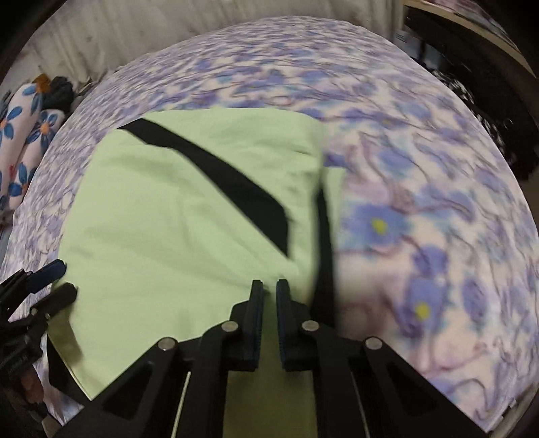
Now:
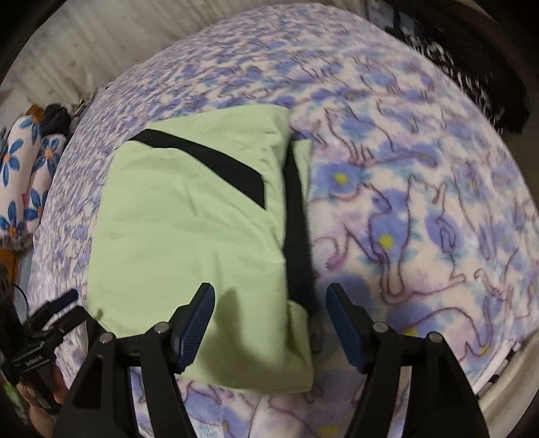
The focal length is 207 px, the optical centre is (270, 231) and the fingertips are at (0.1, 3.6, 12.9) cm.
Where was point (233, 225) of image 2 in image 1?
[242, 272]
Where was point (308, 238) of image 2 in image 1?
[335, 302]
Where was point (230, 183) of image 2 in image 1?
[242, 213]
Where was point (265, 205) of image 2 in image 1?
[288, 253]
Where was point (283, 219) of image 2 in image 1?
[313, 277]
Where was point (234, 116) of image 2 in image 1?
[254, 120]
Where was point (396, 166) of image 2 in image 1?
[436, 217]
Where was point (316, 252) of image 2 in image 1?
[343, 322]
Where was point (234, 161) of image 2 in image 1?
[249, 182]
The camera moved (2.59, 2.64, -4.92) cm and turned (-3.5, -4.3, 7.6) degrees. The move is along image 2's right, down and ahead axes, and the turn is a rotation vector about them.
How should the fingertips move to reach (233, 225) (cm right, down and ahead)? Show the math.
Same point in image 1: (242, 272)
Lens distortion: small
Corrected for the turn = (242, 272) rotated by (3.5, 4.3, -7.6) degrees = (263, 261)
Parallax in y = 261 − 225 = 36 px
Pixels from centre = 261 − 231 = 30 px
Depth = (focal length × move down − pixels from centre × move ahead) / parallax = (207 × 2.64 − 30 × (-4.92)) / 36 = (546.48 − (-147.6)) / 36 = 694.08 / 36 = 19.3 cm
Right of the camera = (x − centre x) × depth / focal length = (233 − 270) × 19.3 / 207 = -3.4 cm
Down from the camera = (y − centre y) × depth / focal length = (225 − 231) × 19.3 / 207 = -0.6 cm
Offset = (right, down, depth) − fingertips = (-3.4, -0.6, 19.3) − (0.1, 3.6, 12.9) = (-3.5, -4.2, 6.4) cm
Would closing now pinch that exact spot? no
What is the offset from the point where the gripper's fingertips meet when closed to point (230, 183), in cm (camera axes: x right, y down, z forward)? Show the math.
Same point in image 1: (242, 213)
Lens distortion: too large to triangulate
Depth by eye ≈ 19.3 cm
Right of the camera = (x − centre x) × depth / focal length = (230 − 270) × 19.3 / 207 = -3.7 cm
Down from the camera = (y − centre y) × depth / focal length = (183 − 231) × 19.3 / 207 = -4.5 cm
Offset = (right, down, depth) − fingertips = (-3.7, -4.5, 19.3) − (0.1, 3.6, 12.9) = (-3.8, -8.1, 6.4) cm
Would closing now pinch that exact spot? no
